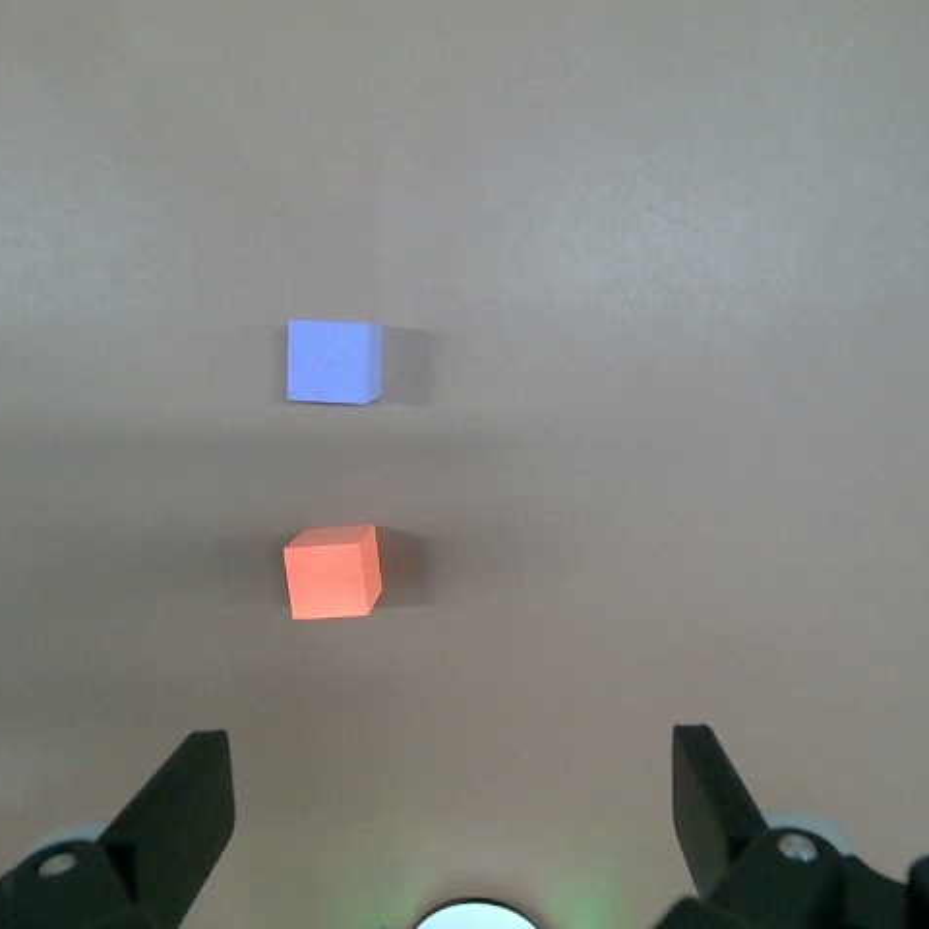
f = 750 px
Operator: Which has less clearance from the photo's top edge, the orange block at (333,571) or the purple block at (333,360)?
Robot: the purple block
Operator: From the camera's view, which side of the gripper is the orange block at (333,571) not on, left or right?
Robot: right
